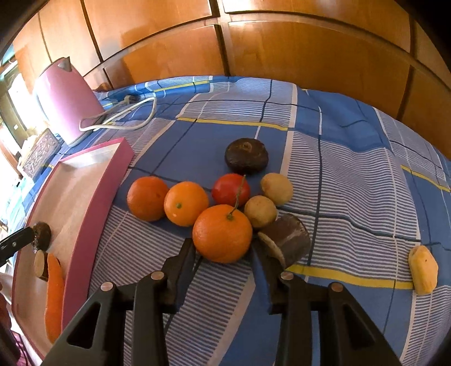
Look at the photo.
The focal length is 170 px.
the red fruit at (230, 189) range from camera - 136 mm
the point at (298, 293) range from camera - 62 mm
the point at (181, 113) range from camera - 253 mm
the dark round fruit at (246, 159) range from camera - 154 mm
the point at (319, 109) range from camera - 194 mm
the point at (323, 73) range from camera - 218 mm
